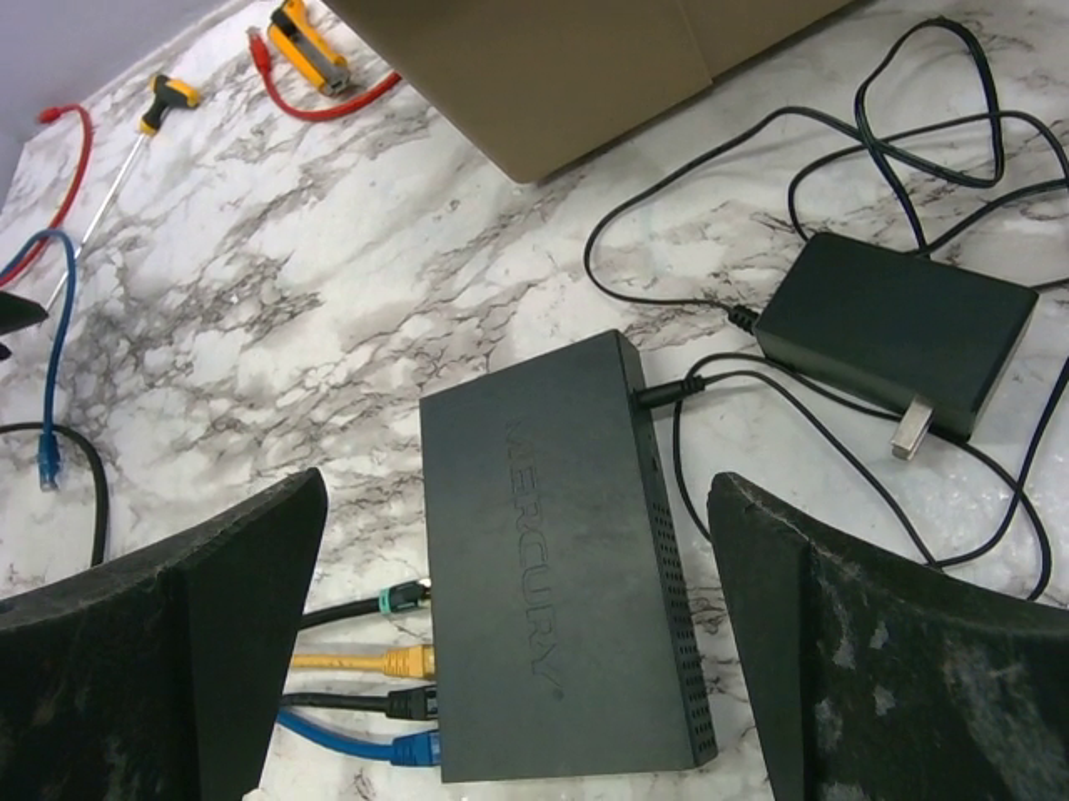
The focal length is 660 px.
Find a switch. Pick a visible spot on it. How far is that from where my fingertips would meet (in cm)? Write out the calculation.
Where the fingertips would meet: at (513, 491), depth ≈ 14.9 cm
Switch: at (552, 568), depth ≈ 24.6 cm
Forward = object depth - fingertip depth = 24.6 - 14.9 = 9.7 cm
Right of the fingertips ≈ 1.0 cm
Down from the fingertips ≈ 4.2 cm
Distance = sqrt(forward^2 + right^2 + down^2) = sqrt(9.7^2 + 1.0^2 + 4.2^2) = 10.6 cm
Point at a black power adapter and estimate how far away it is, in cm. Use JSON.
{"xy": [894, 331], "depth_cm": 20.5}
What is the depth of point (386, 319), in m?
0.367
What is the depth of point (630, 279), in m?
0.296
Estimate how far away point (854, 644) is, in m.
0.080
